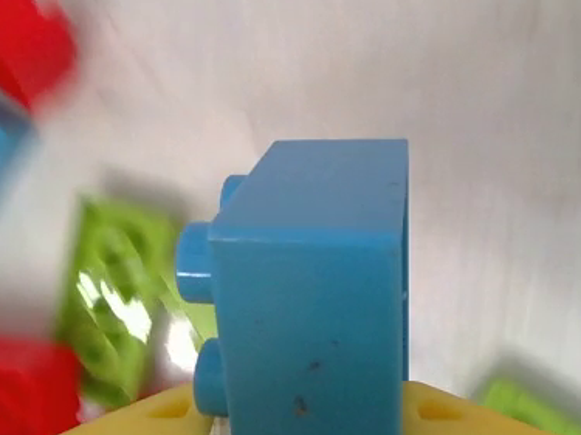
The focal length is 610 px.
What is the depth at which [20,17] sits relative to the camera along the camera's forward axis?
16.8 centimetres

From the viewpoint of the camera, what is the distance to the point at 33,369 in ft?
0.59

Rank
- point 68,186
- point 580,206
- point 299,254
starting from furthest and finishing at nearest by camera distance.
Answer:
point 68,186 > point 580,206 > point 299,254

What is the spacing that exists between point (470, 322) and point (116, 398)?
113 mm

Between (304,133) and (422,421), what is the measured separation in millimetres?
124

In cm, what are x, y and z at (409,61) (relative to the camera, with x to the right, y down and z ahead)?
(3.6, -4.7, 18.1)

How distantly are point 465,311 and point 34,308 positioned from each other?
0.14 meters

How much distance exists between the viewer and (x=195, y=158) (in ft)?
0.64

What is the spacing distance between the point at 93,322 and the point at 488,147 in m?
0.13

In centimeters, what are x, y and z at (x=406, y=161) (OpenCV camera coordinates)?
(1.6, -0.8, 8.4)

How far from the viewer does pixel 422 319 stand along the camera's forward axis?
19.0cm

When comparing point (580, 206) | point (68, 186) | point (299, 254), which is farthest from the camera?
point (68, 186)

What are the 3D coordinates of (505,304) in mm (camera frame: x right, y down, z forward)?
(65, 26, 185)

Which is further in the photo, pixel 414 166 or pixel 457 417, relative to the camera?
pixel 414 166

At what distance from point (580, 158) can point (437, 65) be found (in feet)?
0.16

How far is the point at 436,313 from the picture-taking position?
189 mm

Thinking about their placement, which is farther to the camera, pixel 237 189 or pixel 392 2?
pixel 392 2

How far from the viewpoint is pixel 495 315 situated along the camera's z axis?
7.32 inches

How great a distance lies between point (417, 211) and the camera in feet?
0.61

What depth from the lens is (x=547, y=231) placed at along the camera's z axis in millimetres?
181

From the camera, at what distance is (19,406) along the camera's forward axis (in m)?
0.18

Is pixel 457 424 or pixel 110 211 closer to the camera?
pixel 457 424

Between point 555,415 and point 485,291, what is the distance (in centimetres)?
4.1
